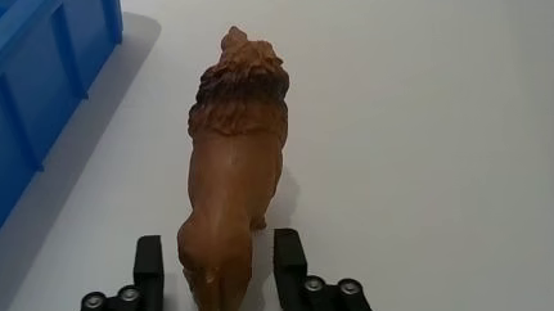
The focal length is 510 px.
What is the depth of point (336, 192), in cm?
21.0
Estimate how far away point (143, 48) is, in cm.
28.1
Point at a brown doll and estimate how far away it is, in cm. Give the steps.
Position in the image: (238, 116)
Opposite edges: (189, 192), (270, 200)
Span in the image = sqrt((270 - 189)**2 + (200 - 192)**2) = 81 px
True span ~ 2.6 cm
Depth = focal length * true span / span in the image = 510 * 2.6 / 81 = 16.4 cm
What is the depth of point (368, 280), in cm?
18.3
